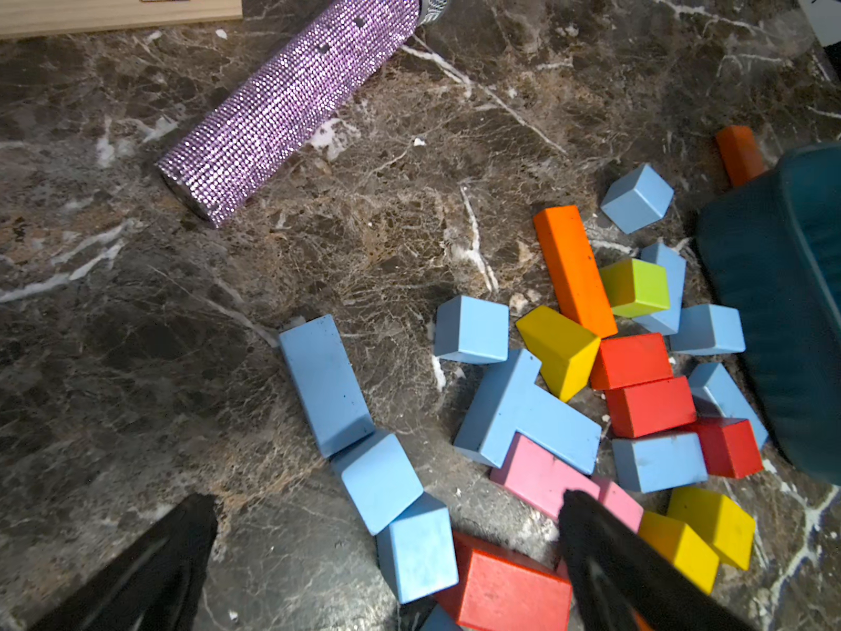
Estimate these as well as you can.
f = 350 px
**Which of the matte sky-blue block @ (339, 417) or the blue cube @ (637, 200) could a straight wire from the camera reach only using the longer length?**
The blue cube.

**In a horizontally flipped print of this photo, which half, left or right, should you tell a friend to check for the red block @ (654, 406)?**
Left.

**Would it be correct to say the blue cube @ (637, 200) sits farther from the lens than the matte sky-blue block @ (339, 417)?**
Yes.

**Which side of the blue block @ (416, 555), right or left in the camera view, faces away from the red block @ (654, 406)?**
Left.

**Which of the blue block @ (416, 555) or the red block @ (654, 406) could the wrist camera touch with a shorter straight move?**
The blue block.

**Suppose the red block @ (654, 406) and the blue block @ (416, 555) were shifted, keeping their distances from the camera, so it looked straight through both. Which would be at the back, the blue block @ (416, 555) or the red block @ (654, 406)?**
The red block.

